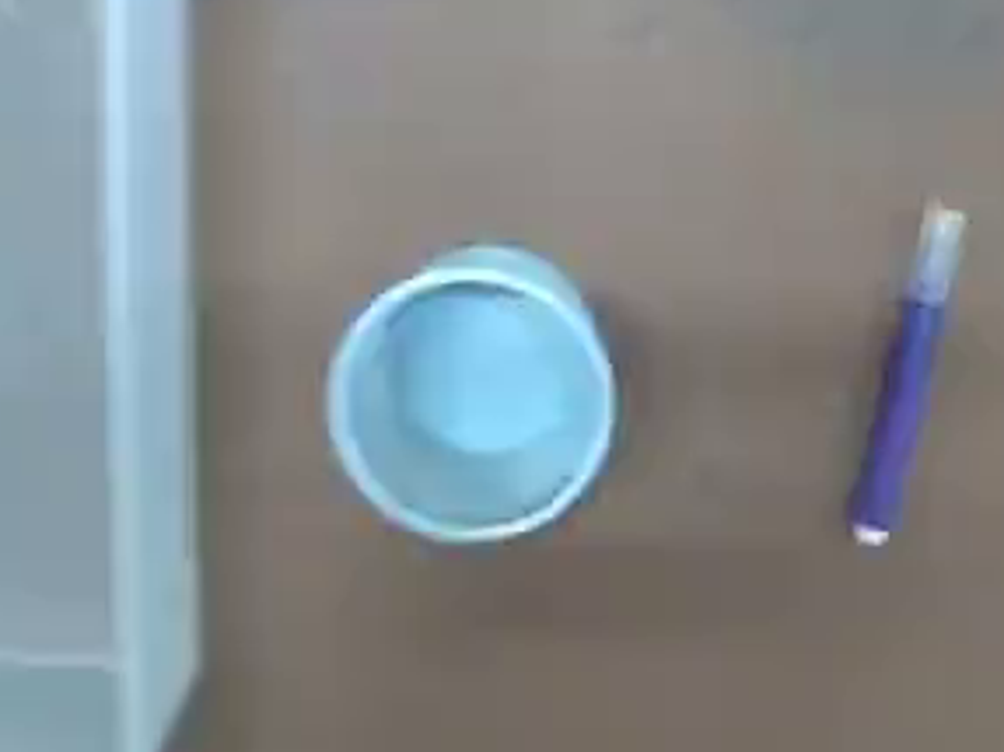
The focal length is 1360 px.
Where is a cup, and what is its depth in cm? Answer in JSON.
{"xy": [474, 403], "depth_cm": 51.7}
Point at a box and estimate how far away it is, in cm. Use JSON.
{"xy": [152, 253], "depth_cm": 45.4}
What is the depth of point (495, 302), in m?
0.51
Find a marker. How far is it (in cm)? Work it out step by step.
Location: (904, 396)
Edge pixels: (869, 542), (948, 209)
Apparent span = sqrt((948 - 869)**2 + (542 - 209)**2) = 342 px
True span ~ 13.1 cm
Depth = focal length * true span / apparent span = 1360 * 13.1 / 342 = 52.1 cm
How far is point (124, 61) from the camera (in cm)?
41.2
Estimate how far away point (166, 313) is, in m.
0.48
